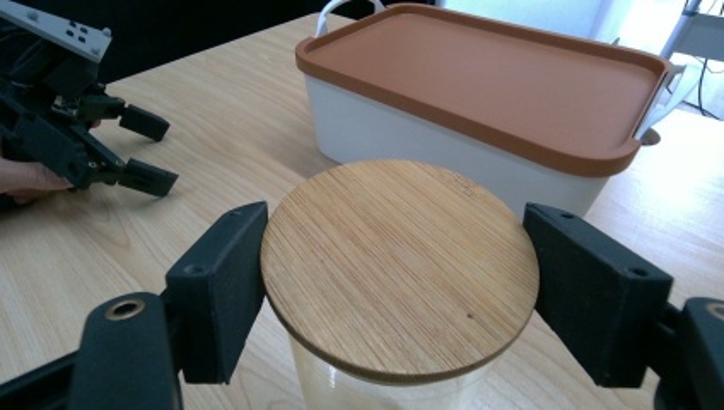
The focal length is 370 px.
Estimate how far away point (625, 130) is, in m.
0.219
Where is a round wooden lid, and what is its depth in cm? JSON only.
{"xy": [400, 265], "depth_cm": 7.5}
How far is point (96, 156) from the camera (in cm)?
27.3
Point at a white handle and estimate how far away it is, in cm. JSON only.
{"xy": [323, 19], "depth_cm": 32.2}
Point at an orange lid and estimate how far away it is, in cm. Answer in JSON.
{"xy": [547, 93], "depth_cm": 26.1}
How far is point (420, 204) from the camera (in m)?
0.088
